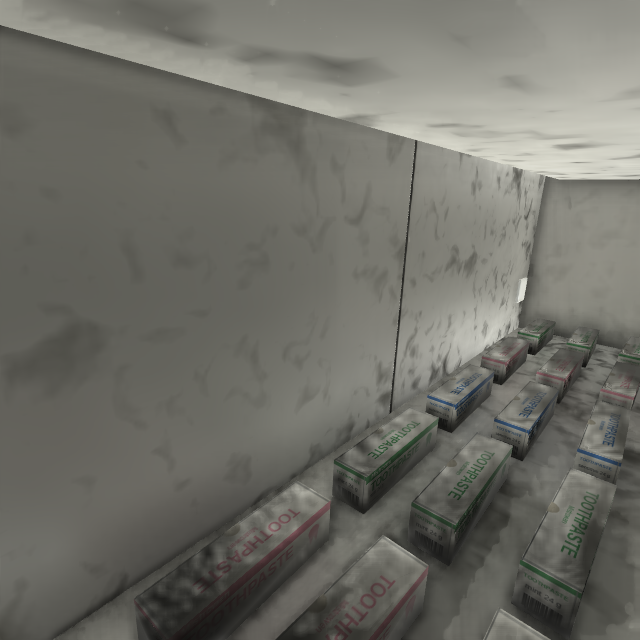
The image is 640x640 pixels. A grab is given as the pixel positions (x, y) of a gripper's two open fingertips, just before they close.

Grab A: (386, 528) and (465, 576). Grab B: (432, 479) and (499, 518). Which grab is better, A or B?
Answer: B

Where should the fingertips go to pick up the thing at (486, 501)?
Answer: [[413, 493], [508, 512]]

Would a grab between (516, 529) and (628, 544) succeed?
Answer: Yes

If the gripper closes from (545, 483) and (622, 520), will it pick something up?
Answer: No

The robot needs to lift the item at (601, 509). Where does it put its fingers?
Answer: [[523, 525], [617, 573]]

